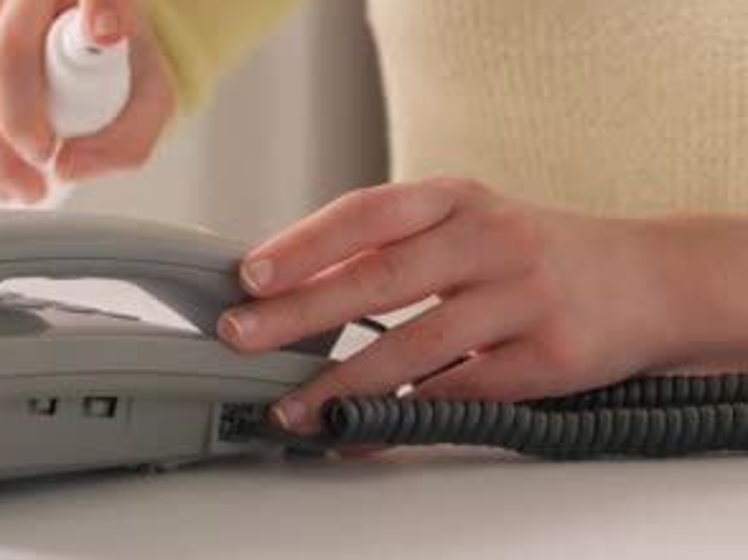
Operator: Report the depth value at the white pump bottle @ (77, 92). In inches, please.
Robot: 51.0 inches
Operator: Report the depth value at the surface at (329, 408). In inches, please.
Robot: 39.3 inches
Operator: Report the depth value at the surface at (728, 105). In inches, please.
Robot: 51.8 inches
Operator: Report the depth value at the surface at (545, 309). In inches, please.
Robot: 40.5 inches
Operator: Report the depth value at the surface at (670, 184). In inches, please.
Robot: 53.1 inches
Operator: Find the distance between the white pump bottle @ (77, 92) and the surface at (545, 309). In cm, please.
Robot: 30.5 centimeters
